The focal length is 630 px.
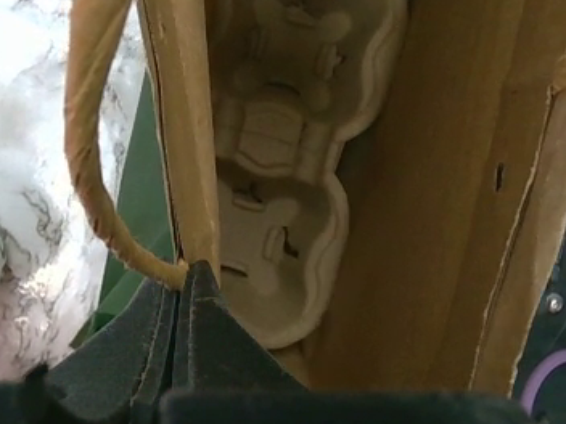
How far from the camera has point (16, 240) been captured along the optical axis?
0.344 meters

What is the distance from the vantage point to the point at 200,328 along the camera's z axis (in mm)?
100

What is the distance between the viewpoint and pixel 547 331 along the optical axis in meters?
0.419

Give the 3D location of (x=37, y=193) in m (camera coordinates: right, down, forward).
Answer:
(-0.139, -0.010, 0.344)

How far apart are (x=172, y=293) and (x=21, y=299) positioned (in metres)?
0.266

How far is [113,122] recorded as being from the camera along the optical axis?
0.350m

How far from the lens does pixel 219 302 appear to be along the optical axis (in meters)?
0.113

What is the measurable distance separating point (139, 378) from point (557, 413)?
0.411 metres

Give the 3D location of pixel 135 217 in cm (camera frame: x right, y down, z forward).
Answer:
(-8.3, 0.3, 34.8)

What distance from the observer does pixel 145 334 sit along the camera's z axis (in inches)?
3.78

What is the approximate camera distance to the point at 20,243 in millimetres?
345

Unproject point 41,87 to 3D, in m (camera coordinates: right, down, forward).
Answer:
(-0.136, -0.070, 0.339)

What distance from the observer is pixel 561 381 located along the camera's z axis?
0.424m

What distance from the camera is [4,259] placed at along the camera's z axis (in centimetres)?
32.7

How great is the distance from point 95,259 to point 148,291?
0.825 feet
